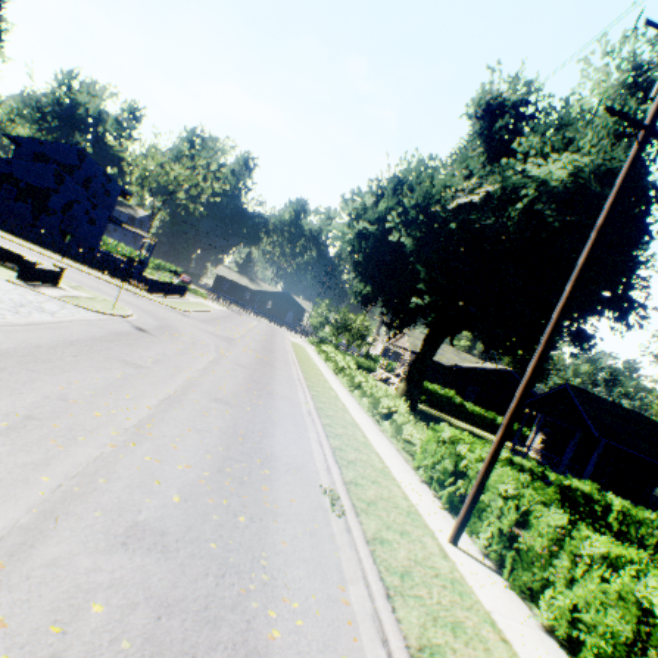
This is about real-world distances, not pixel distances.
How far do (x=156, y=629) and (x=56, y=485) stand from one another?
251 cm

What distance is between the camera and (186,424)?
9.97 m

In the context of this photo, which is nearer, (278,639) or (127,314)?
(278,639)

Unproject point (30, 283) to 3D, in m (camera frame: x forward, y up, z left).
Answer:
(18.11, 1.77, 11.93)

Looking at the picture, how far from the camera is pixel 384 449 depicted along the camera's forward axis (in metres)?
16.2

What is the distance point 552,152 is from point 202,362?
21.7 m

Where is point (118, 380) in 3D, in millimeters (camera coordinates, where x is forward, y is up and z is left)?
(10921, -1262, 5069)

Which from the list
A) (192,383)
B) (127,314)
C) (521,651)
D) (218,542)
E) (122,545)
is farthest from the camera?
(127,314)

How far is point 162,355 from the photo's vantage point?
15.9 meters

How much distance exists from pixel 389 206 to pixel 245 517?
23231mm

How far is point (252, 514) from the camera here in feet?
23.6

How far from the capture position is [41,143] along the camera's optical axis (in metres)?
46.8

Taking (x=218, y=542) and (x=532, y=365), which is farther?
(x=532, y=365)

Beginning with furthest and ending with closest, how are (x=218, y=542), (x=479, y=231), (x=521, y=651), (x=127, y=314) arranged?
1. (x=479, y=231)
2. (x=127, y=314)
3. (x=521, y=651)
4. (x=218, y=542)

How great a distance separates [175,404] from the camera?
36.5ft

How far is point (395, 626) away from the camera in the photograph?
18.7ft

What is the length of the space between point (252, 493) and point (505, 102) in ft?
105

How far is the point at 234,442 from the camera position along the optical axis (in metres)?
10.3

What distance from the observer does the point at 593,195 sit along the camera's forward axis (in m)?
24.2

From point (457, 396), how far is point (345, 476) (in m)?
37.3

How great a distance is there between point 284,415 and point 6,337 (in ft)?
26.4

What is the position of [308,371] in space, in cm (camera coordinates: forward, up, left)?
(3007, -283, 141)
